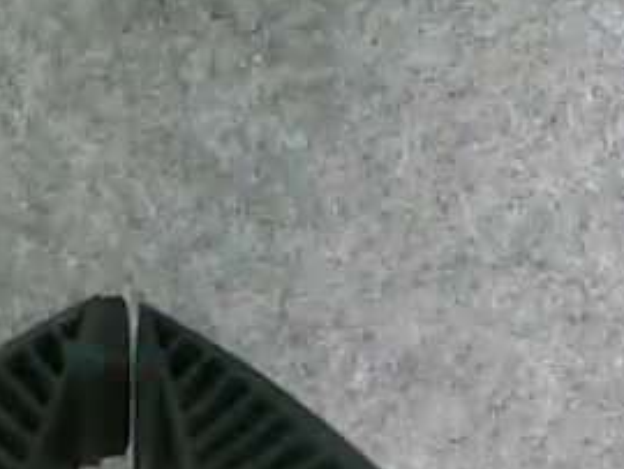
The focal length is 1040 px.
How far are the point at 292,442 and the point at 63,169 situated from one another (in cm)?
15.4

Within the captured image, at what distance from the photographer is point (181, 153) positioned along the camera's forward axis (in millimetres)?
249

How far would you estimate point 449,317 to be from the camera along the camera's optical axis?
0.266 m

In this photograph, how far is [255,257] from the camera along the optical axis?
0.840ft

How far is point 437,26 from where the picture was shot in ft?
0.832

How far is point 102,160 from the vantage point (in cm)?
24.7

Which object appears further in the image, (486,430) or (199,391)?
(486,430)

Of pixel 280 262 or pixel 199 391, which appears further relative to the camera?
pixel 280 262

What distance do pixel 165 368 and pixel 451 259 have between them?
6.09 inches

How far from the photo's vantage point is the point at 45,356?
121 mm

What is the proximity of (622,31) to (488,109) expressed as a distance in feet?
0.123

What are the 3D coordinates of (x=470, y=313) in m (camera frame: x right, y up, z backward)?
(0.039, -0.019, -0.267)

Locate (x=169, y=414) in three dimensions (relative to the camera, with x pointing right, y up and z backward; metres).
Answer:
(-0.015, -0.019, -0.112)

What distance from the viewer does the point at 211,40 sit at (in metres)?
0.245

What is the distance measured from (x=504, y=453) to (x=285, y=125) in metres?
0.100

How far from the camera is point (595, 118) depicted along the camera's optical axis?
0.866ft

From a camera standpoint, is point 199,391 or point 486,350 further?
point 486,350

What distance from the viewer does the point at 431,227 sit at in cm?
26.2

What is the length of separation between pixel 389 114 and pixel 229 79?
0.040 m

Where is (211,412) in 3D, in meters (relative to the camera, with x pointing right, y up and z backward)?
(-0.011, -0.019, -0.113)
